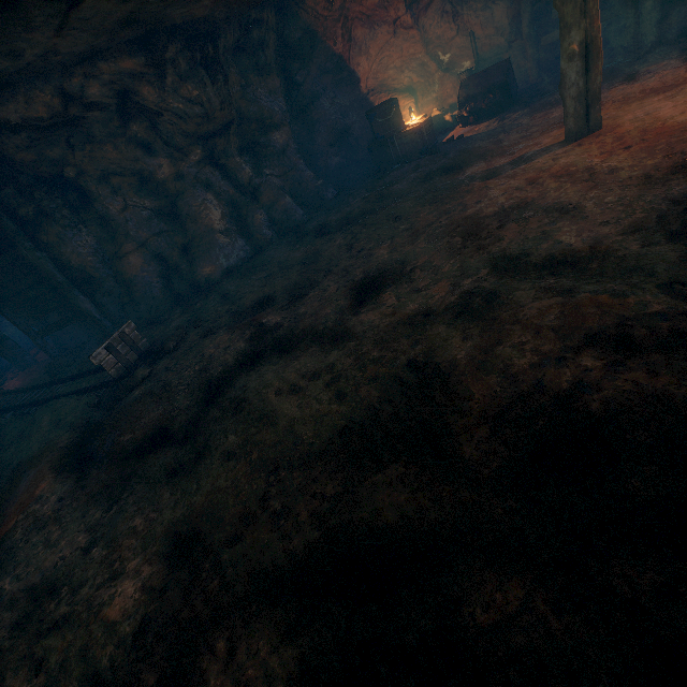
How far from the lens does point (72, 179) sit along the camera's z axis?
8680mm

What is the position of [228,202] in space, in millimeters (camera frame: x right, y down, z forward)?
(-3480, -4257, 10359)

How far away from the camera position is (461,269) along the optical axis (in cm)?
454

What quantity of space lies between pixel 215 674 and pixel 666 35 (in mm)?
14647

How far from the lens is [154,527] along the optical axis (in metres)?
3.30

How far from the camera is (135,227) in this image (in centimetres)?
951

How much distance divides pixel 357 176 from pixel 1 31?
9.75m

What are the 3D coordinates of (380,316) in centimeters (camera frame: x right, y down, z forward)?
(49, -36, 452)

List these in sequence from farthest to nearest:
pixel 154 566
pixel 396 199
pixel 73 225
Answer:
pixel 73 225 → pixel 396 199 → pixel 154 566

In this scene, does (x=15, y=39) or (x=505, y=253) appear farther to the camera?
(x=15, y=39)

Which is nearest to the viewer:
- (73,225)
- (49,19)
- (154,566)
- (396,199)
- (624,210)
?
(154,566)

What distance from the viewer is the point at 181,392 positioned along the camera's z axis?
16.7 ft

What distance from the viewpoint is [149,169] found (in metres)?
9.19

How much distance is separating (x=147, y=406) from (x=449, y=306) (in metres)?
4.52

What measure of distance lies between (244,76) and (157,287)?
664 cm

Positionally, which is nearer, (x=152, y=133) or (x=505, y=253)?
(x=505, y=253)

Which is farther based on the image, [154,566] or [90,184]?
[90,184]

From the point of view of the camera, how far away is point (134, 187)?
9477 mm

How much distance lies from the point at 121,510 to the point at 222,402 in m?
1.53

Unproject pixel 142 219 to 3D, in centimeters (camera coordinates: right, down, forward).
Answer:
(-564, -347, 962)

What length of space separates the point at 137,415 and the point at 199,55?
8.06m

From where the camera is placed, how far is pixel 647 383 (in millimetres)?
2297

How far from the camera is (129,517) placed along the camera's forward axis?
11.8ft
